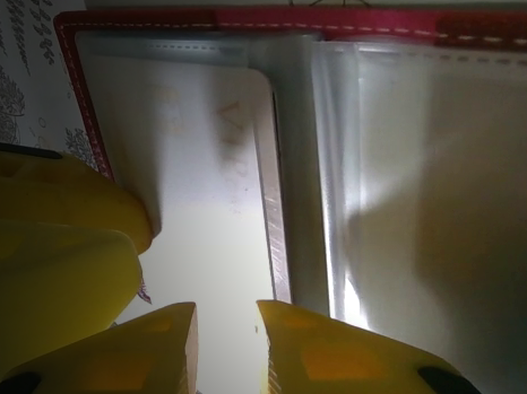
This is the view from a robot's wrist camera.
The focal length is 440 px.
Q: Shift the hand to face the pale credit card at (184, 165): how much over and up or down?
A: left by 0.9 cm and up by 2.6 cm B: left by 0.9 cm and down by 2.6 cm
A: A: left by 0.9 cm and up by 2.6 cm
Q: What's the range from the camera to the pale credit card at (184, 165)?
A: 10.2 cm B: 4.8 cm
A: A: 10.2 cm
